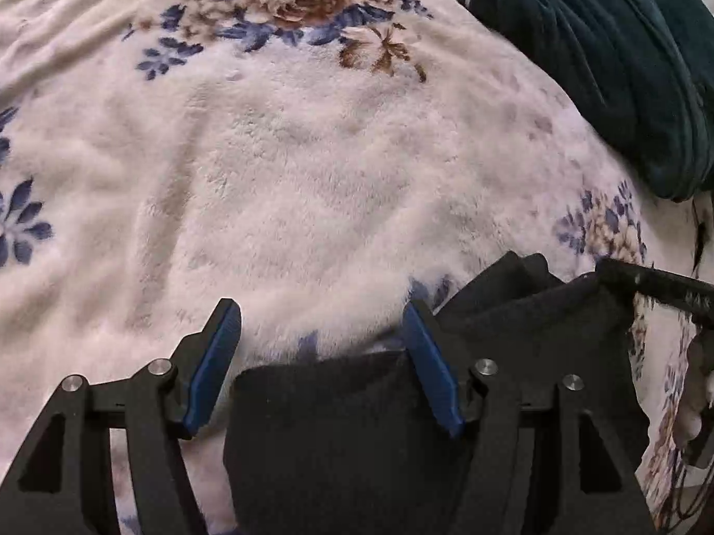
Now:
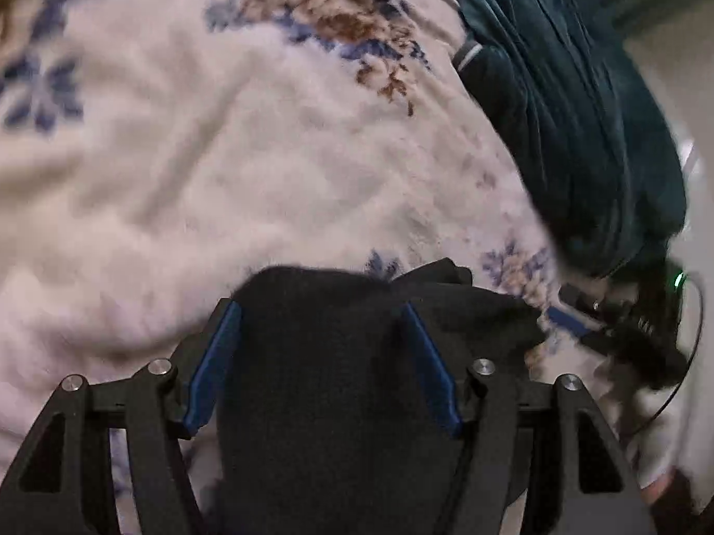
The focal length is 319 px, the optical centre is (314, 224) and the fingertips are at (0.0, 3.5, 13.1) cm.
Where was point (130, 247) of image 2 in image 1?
[130, 355]
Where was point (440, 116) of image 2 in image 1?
[460, 67]
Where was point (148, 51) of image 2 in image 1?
[93, 136]
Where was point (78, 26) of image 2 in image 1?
[22, 142]
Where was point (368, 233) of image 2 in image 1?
[401, 256]
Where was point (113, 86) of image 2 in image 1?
[69, 190]
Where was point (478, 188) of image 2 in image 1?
[531, 141]
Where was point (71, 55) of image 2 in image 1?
[24, 175]
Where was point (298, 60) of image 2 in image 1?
[259, 70]
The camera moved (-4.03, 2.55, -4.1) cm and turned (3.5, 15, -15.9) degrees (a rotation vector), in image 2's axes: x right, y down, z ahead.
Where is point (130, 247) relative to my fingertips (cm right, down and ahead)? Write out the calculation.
Same point in image 1: (130, 355)
Lens distortion: too large to triangulate
Depth by eye: about 12.9 cm
Right of the camera: about -8.5 cm
Down from the camera: about 1.1 cm
Offset = (right, down, depth) - fingertips = (-8.5, 1.1, 12.9) - (0.0, 3.5, 13.1) = (-8.5, -2.4, -0.2) cm
Between the fingers? no
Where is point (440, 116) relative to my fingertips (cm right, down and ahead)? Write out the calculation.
Same point in image 1: (460, 67)
Lens distortion: too large to triangulate
Depth by eye: about 28.8 cm
Right of the camera: about 12.5 cm
Down from the camera: about -10.8 cm
Offset = (right, down, depth) - fingertips = (12.5, -10.8, 28.8) - (0.0, 3.5, 13.1) = (12.5, -14.3, 15.7) cm
Between the fingers? no
